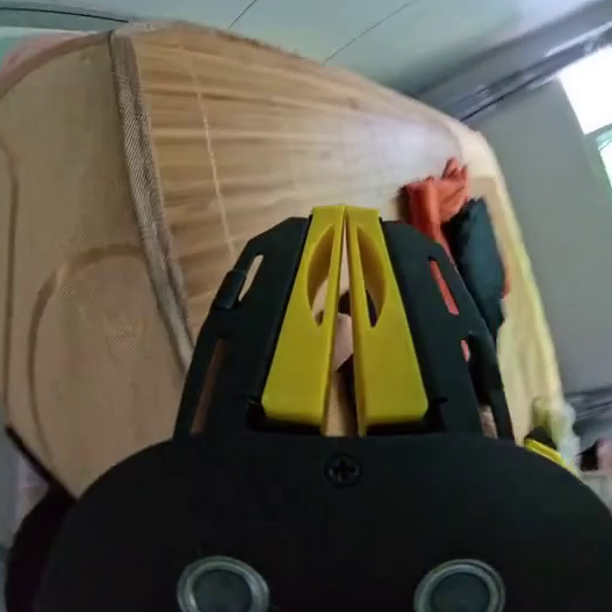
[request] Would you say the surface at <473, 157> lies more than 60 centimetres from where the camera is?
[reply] Yes
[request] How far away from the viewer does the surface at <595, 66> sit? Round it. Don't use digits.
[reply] One hundred sixteen centimetres
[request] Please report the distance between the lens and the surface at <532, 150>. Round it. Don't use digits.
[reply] One hundred sixty-six centimetres
